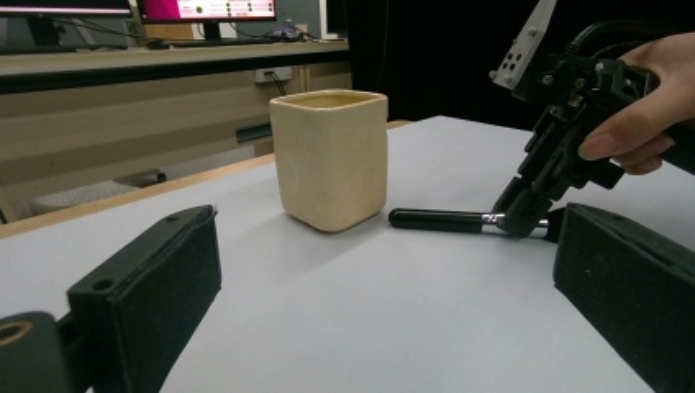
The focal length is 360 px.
Taking pixel (348, 128) as the reference, how far behind it is pixel (297, 74) in depth (m)? Just the number.

1.354

Please determine how far apart pixel (30, 194) and pixel (538, 257) are. Answer in m. Just the number.

1.466

i need the depth for pixel (12, 123)
Answer in m. Just the number.

1.057

Is the gap between the camera and pixel (179, 298) smaller than 0.03 metres? Reply YES or NO.

NO

Distance of pixel (30, 194) from the lens (m)? Just the number.

1.144

Could you tell me how far apart pixel (348, 128) and pixel (297, 74) really are (m)? Just the number.

1.464

